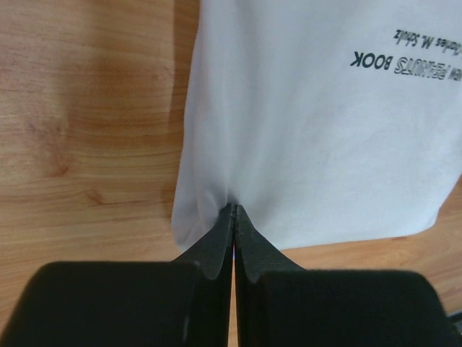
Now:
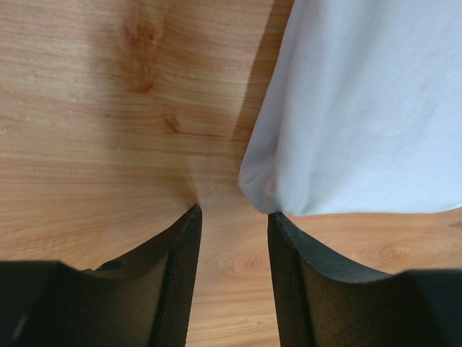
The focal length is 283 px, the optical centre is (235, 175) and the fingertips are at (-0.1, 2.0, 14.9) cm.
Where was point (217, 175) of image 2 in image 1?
[150, 234]
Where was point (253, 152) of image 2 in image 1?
[180, 211]
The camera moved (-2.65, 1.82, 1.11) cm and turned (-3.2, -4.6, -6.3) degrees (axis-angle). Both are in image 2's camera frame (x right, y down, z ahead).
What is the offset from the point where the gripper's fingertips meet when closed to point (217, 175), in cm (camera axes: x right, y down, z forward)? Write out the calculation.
In image 1: (150, 234)
Lens distortion: small
Corrected for the turn = (150, 234) rotated by (3.2, 4.6, 6.3) degrees = (170, 209)
Disparity in x = 170 - 217 = -47 px
Pixels from centre = 170 - 235 = -65 px
Depth = (focal length * move right - pixels from centre * move ahead) / disparity = (283 * (-2.65) - (-65) * 1.11) / (-47) = (-749.95 - (-72.15)) / (-47) = -677.8 / (-47) = 14.4 cm
Right of the camera = (x - centre x) * depth / focal length = (217 - 235) * 14.4 / 283 = -0.9 cm
Down from the camera = (y - centre y) * depth / focal length = (175 - 175) * 14.4 / 283 = 0.0 cm
From the fingertips = (right, down, depth) - fingertips = (-0.9, 0.0, 14.4) - (-0.1, 2.0, 14.9) = (-0.8, -2.0, -0.5) cm
Between the fingers? maybe
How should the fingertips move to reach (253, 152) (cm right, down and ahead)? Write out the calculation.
In image 1: (180, 211)
Lens distortion: small
Corrected for the turn = (180, 211) rotated by (3.2, 4.6, 6.3) degrees = (201, 190)
Disparity in x = 201 - 253 = -52 px
Pixels from centre = 201 - 235 = -34 px
Depth = (focal length * move right - pixels from centre * move ahead) / disparity = (283 * (-2.65) - (-34) * 1.11) / (-52) = (-749.95 - (-37.74)) / (-52) = -712.21 / (-52) = 13.7 cm
Right of the camera = (x - centre x) * depth / focal length = (253 - 235) * 13.7 / 283 = 0.9 cm
Down from the camera = (y - centre y) * depth / focal length = (152 - 175) * 13.7 / 283 = -1.1 cm
From the fingertips = (right, down, depth) - fingertips = (0.9, -1.1, 13.7) - (-0.1, 2.0, 14.9) = (1.0, -3.1, -1.2) cm
Between the fingers? no
